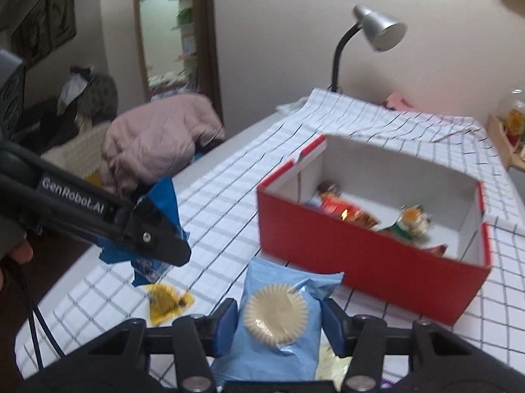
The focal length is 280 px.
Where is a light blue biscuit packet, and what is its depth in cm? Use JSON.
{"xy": [249, 359], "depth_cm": 11.7}
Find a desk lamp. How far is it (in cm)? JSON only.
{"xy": [384, 32], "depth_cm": 60.6}
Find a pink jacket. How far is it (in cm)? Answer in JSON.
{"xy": [149, 142], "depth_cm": 96.2}
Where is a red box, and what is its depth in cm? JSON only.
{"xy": [382, 180], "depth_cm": 44.7}
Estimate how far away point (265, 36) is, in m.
1.001
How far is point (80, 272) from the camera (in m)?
0.363
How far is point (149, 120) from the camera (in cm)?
100.1
